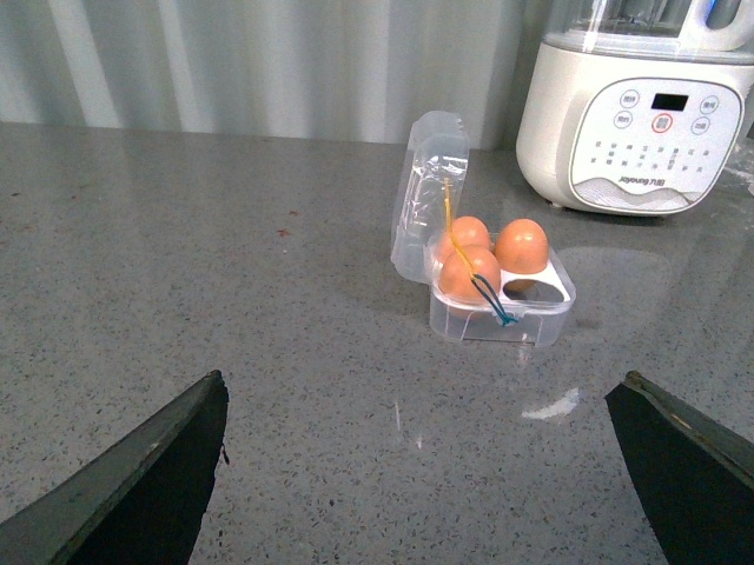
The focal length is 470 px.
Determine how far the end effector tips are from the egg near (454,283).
Distance is 219 millimetres.
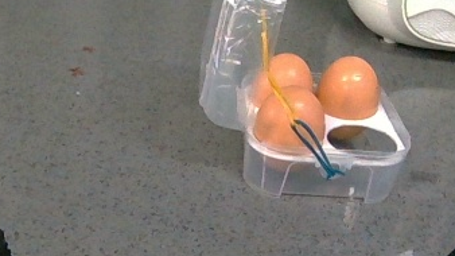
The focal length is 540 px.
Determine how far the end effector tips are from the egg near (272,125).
Distance is 219 millimetres.
